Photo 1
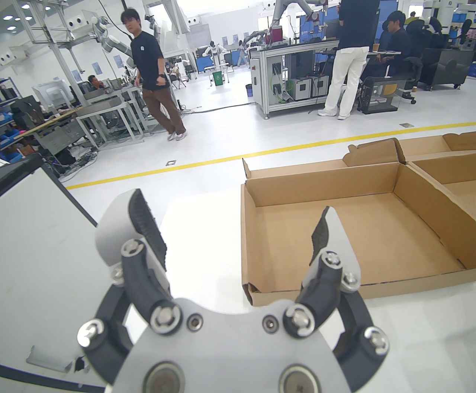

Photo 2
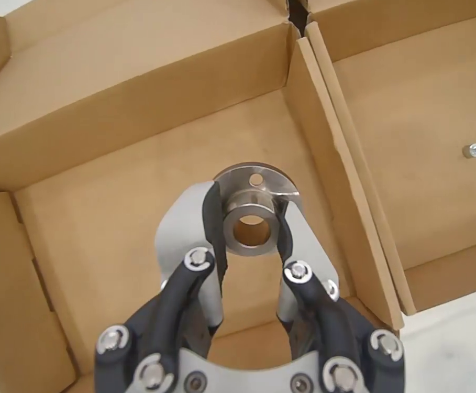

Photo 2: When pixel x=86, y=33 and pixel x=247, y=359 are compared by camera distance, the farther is pixel x=86, y=33.
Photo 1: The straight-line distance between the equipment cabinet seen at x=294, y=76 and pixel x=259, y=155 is 1.80 m.
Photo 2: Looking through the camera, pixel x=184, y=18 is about 0.19 m away.
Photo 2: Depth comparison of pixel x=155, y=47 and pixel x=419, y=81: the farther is pixel x=419, y=81.
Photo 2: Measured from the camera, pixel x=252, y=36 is 0.17 m away.
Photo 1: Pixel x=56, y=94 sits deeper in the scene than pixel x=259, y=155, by 0.82 m.
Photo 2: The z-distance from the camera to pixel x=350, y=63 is 0.23 m.
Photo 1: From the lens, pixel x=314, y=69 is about 3.03 m away.
